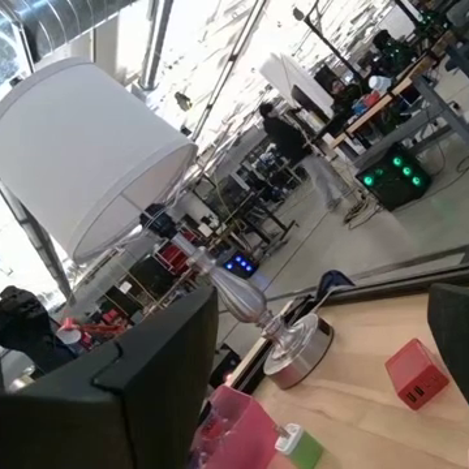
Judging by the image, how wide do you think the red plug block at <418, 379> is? 4.4 cm
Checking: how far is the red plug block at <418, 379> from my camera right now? 39.2 cm
